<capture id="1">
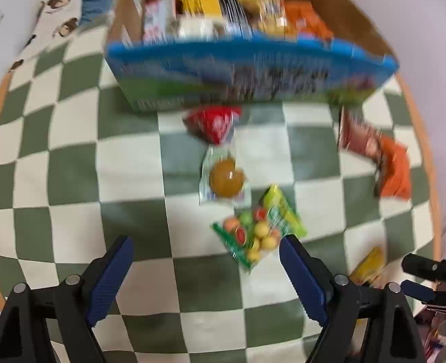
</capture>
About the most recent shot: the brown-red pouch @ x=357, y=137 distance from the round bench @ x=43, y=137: 44.6cm.
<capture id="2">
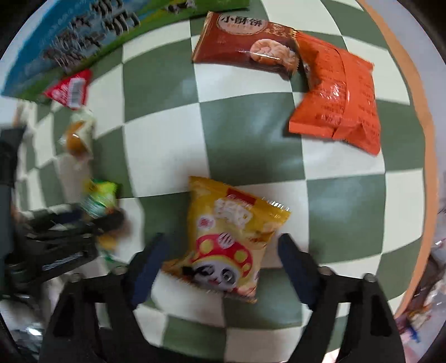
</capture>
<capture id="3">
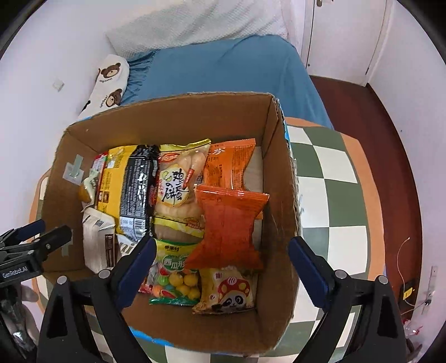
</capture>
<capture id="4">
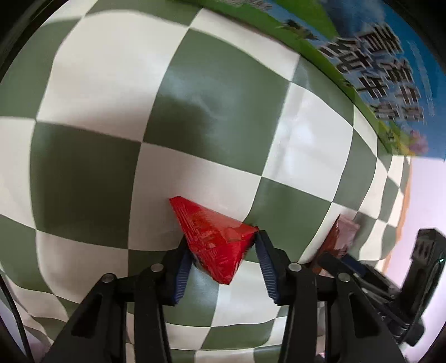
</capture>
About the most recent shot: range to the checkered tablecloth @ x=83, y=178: 7.1cm.
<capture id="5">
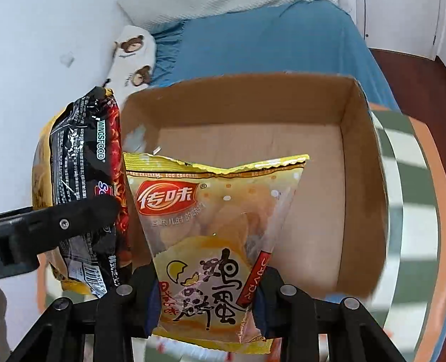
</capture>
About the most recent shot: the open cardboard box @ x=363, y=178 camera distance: 22.4cm.
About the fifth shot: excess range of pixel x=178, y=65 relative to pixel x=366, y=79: 42.8cm.
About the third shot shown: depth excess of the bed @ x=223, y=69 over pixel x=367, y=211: 63.2cm.
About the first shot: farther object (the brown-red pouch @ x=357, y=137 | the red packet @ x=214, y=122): The brown-red pouch.
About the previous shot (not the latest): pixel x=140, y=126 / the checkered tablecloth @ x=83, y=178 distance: 4.4cm.
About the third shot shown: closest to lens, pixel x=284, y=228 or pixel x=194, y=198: Pixel x=284, y=228.
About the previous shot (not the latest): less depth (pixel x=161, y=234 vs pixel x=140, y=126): Pixel x=140, y=126.
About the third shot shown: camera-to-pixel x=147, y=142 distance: 24.6cm.
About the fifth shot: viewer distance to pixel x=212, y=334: 9.4cm.
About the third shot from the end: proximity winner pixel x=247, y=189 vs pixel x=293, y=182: Pixel x=293, y=182.
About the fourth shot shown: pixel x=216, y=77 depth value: 8.1cm.
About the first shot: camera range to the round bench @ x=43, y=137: 20.5cm.
